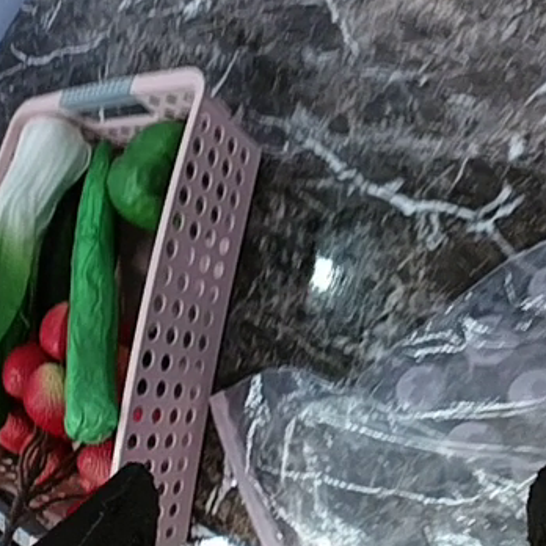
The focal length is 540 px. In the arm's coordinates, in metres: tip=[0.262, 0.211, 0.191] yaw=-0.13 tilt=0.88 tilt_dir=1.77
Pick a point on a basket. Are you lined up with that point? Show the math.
Basket: at (193, 256)
Spot straight below the gripper: (475, 451)
Offset right in the image: about -0.140 m
Offset up in the image: about 0.105 m
Image right, in the arm's axes = (cos(yaw), sin(yaw)) = (cos(-0.13), sin(-0.13)) = (0.992, -0.130)
Image up, in the arm's axes = (-sin(yaw), cos(yaw)) = (0.130, 0.992)
Move = offset right * image right + offset up * image up = -0.140 * (0.992, -0.130) + 0.105 * (0.130, 0.992) = (-0.125, 0.122) m
Goal = tip + move = (0.262, 0.211) + (-0.125, 0.122) = (0.137, 0.333) m
Length of the move = sqrt((-0.125)^2 + 0.122^2) = 0.175 m
Lined up (within 0.02 m)? 0.175 >= 0.02, so no
